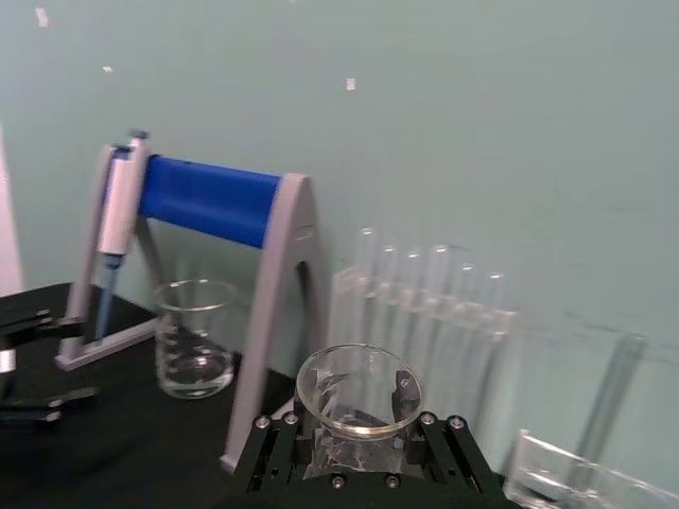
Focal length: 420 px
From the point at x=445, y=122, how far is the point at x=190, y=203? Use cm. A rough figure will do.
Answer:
26 centimeters
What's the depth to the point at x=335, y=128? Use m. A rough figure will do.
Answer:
0.43 meters
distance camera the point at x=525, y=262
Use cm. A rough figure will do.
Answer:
36 centimeters
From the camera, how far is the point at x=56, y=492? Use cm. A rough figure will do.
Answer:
35 centimeters
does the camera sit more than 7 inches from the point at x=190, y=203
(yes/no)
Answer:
yes
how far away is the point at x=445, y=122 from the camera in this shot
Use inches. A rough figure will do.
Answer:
15 inches
